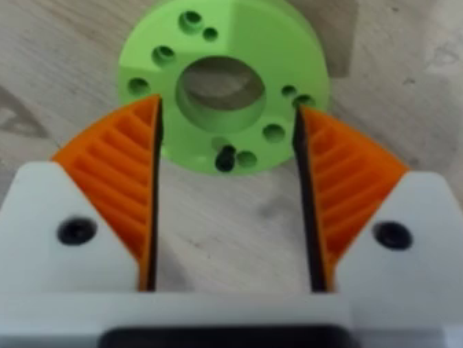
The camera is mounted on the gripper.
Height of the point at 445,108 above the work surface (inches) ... 0.0
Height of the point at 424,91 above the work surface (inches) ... 0.0
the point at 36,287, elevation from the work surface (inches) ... 5.8
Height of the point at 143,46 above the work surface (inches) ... 1.3
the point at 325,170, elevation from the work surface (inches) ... 4.1
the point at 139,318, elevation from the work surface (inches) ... 6.0
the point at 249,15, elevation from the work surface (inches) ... 1.3
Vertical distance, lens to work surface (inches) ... 7.8
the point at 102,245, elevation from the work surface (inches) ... 5.4
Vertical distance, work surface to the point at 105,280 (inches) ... 5.7
